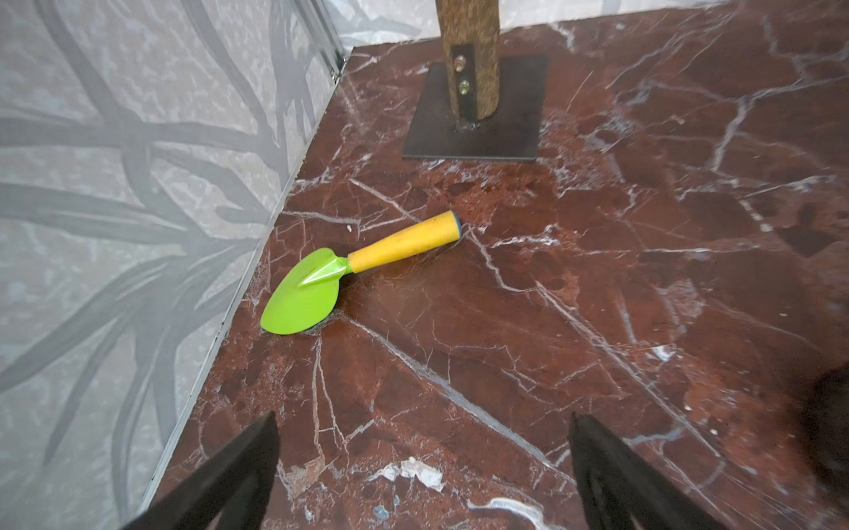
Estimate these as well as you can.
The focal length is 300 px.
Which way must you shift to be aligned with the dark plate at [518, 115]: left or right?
right

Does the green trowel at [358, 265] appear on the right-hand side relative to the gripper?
nope

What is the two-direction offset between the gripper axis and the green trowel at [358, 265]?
left 5.6 cm, down 3.1 cm

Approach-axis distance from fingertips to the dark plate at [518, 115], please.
approximately 28.3 cm

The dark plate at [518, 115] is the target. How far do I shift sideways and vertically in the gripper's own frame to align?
right 10.0 cm, up 7.7 cm

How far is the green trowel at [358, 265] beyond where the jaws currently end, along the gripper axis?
approximately 16.9 cm

